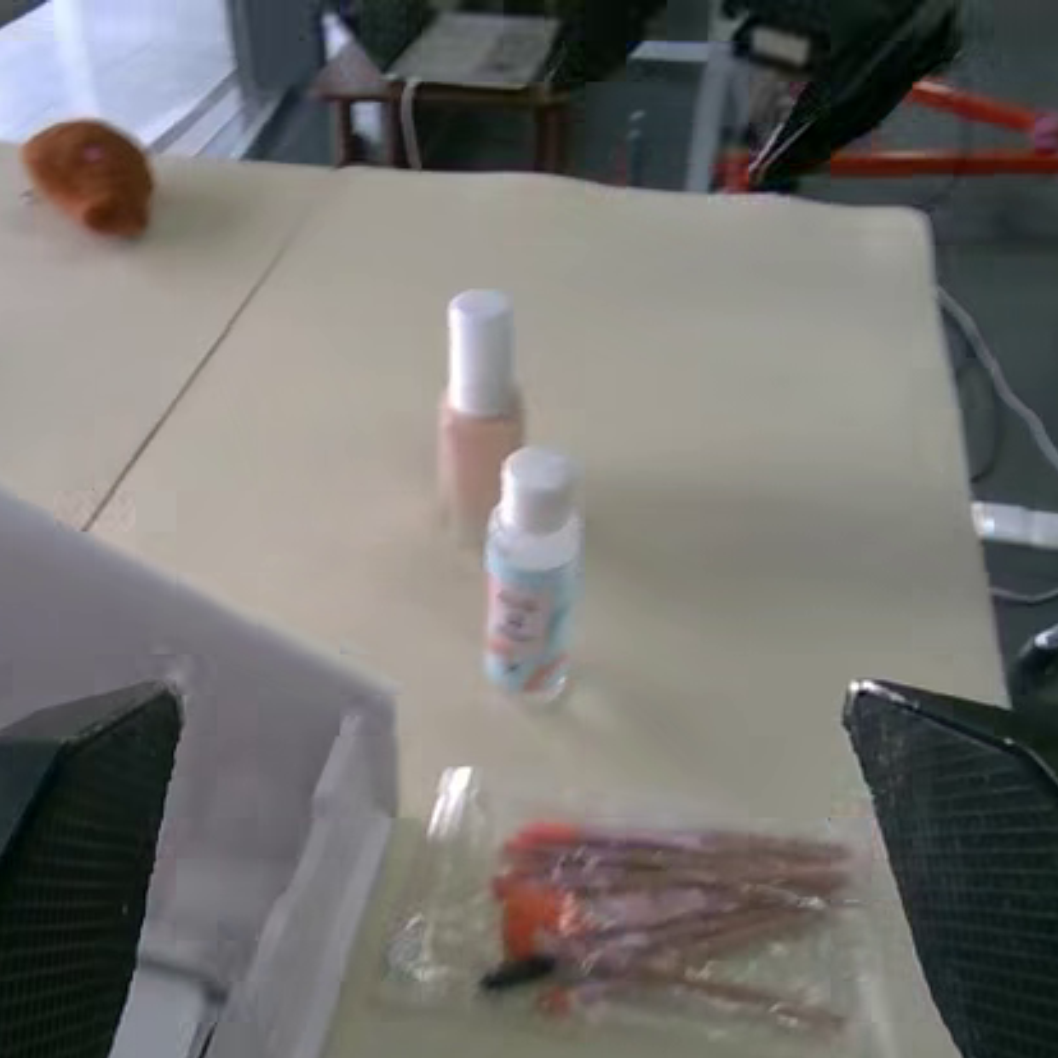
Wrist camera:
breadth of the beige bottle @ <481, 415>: 3.3 cm
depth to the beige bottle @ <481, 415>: 39.8 cm
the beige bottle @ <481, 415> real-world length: 10.5 cm
